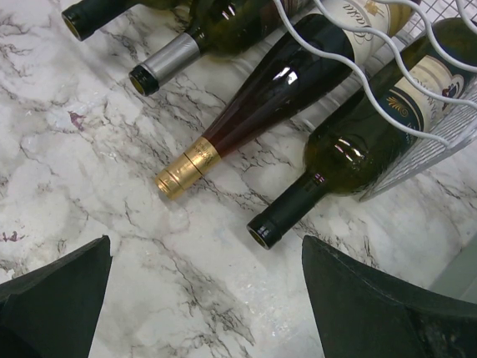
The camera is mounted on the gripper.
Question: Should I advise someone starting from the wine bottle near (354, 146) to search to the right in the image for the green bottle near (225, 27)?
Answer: no

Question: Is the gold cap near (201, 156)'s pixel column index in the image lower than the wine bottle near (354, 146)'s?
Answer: yes

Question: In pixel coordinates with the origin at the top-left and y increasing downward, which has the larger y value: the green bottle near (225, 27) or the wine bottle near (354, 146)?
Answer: the wine bottle

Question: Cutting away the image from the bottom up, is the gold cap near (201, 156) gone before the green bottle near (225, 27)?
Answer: yes

